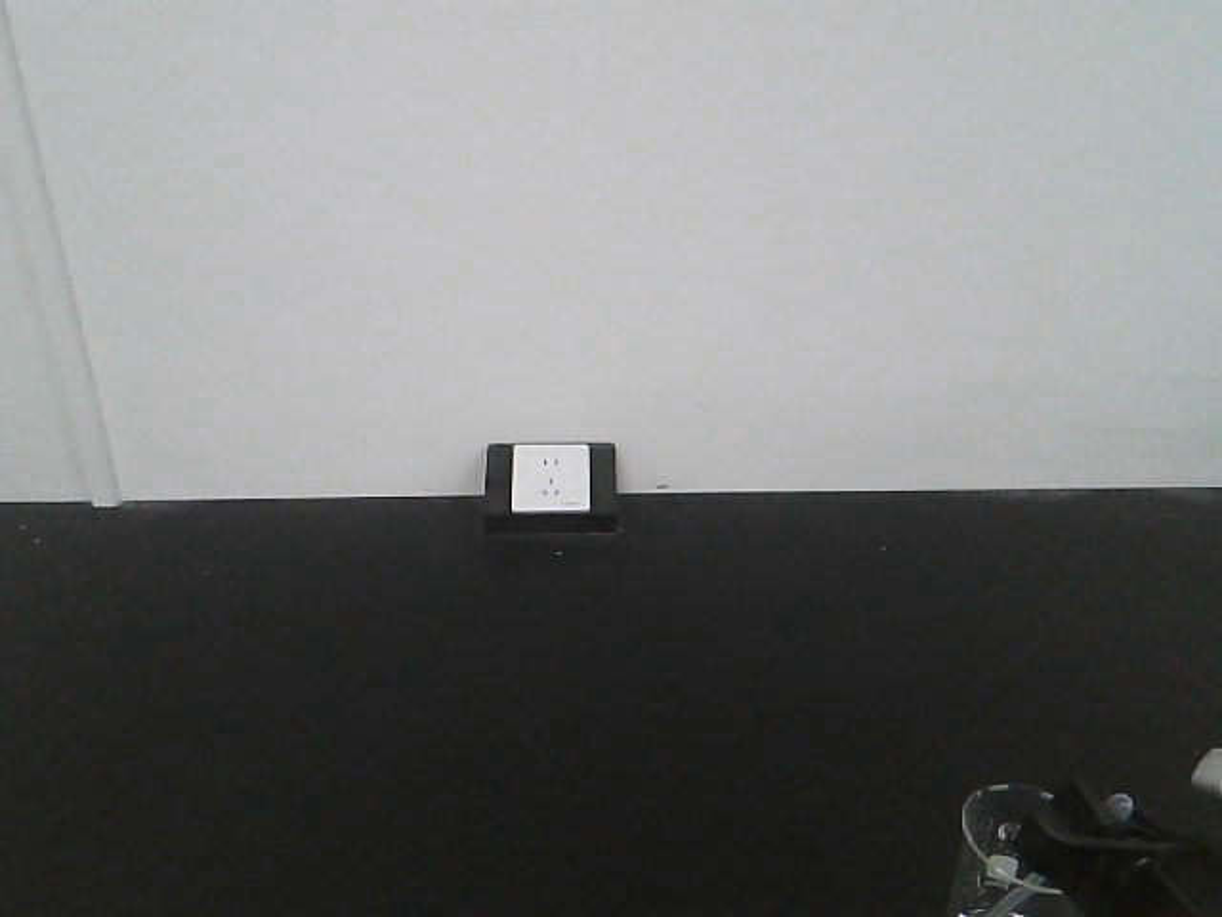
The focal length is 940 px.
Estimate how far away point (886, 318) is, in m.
1.034
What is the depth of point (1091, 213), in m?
0.994
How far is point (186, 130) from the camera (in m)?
0.928
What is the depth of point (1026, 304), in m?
1.042
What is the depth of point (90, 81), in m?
0.901
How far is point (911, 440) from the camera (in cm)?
109.6
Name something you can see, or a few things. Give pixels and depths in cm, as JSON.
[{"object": "black socket housing box", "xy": [556, 488], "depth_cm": 103.7}]
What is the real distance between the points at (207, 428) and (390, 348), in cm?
23.9
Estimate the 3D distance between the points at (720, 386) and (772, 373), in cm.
5.9
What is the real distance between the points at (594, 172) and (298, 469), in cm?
47.6
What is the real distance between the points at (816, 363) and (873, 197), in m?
0.186
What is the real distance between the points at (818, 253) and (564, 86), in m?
0.314
